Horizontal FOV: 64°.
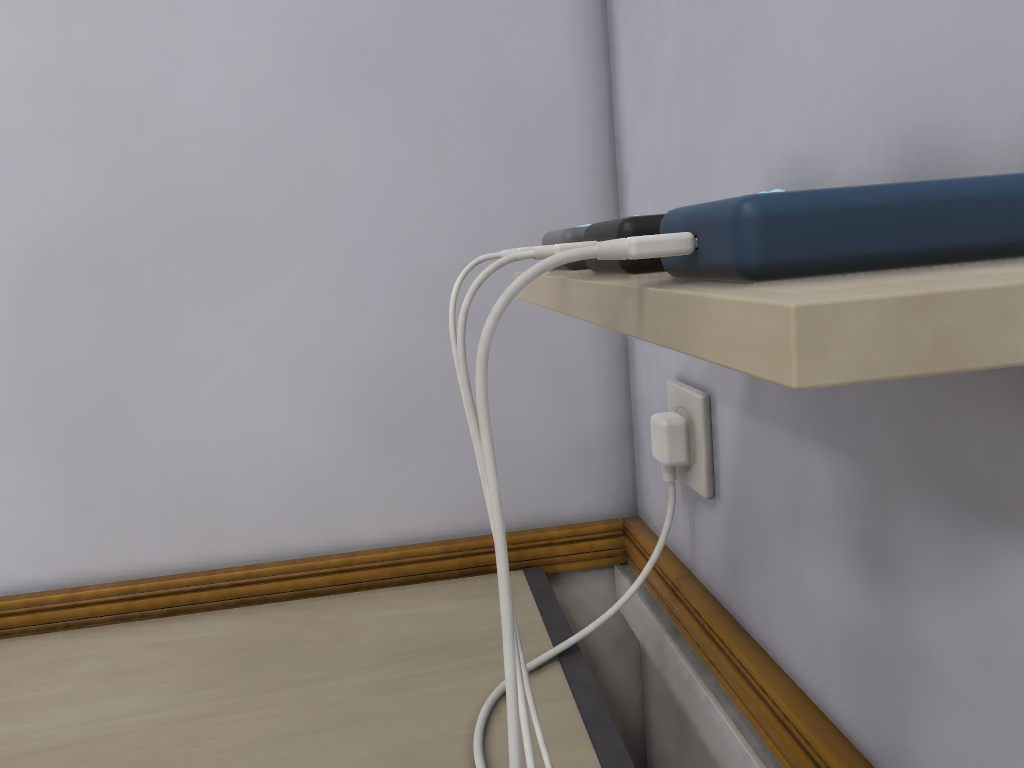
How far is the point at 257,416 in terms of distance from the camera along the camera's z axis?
81.5 centimetres

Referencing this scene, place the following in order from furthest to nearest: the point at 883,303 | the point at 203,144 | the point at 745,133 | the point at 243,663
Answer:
the point at 203,144 > the point at 243,663 > the point at 745,133 > the point at 883,303

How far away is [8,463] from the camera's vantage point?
2.593 feet

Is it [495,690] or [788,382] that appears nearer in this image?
[788,382]

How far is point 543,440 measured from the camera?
858 millimetres

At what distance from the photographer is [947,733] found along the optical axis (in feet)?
1.24

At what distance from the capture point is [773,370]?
155 mm

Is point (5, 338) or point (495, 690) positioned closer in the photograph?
point (495, 690)

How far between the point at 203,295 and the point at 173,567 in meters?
0.27

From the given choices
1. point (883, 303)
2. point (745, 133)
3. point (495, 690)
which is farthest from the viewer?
point (495, 690)

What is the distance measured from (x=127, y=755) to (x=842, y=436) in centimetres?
51.8

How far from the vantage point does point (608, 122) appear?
0.82 metres

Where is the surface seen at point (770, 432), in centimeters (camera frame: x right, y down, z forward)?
(16.7, 3.1, 53.3)

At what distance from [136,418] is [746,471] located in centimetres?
57.4

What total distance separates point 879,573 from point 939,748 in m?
0.08

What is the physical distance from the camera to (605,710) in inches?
22.70

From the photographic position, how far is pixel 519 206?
819 mm

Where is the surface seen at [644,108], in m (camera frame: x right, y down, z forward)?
(0.116, -0.240, 0.720)

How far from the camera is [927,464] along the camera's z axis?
37.1cm

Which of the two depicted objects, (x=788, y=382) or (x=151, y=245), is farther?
(x=151, y=245)

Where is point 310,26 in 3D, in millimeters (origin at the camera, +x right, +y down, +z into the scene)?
(-188, -333, 769)

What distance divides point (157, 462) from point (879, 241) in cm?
75.5

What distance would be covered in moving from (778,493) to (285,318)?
498 millimetres
